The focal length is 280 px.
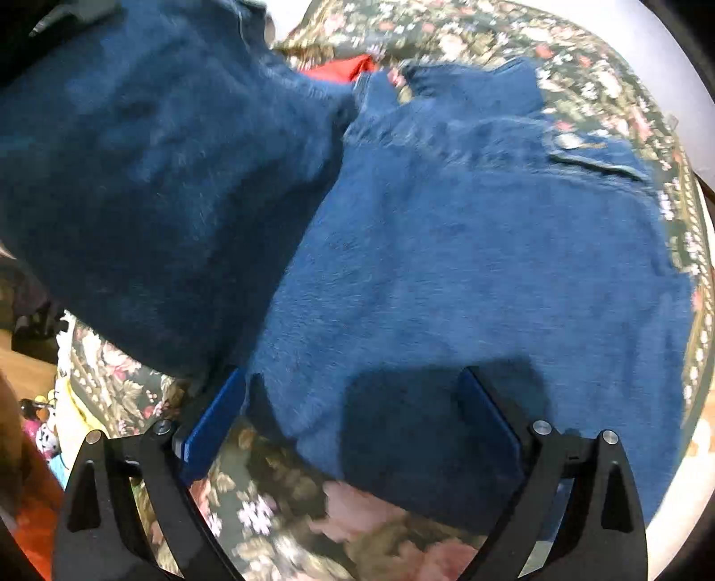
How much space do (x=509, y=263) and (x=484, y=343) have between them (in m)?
0.038

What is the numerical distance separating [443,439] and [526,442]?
0.127 feet

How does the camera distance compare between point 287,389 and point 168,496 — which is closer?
point 168,496

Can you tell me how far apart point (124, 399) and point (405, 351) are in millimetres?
216

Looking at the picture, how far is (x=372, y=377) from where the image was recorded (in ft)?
0.365

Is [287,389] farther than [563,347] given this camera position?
Yes

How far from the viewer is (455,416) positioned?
0.095 meters

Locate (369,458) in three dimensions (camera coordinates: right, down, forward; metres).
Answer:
(0.008, 0.065, 0.098)

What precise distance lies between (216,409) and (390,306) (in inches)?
3.25

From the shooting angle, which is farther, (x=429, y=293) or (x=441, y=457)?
(x=429, y=293)

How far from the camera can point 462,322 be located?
10.9 cm

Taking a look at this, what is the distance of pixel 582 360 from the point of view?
0.268 feet

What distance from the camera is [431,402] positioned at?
0.100 meters

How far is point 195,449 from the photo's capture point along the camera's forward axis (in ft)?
0.204

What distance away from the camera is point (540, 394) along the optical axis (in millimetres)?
85

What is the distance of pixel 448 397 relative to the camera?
0.324ft

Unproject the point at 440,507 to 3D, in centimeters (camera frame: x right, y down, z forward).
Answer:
(3.6, 8.3, 8.1)
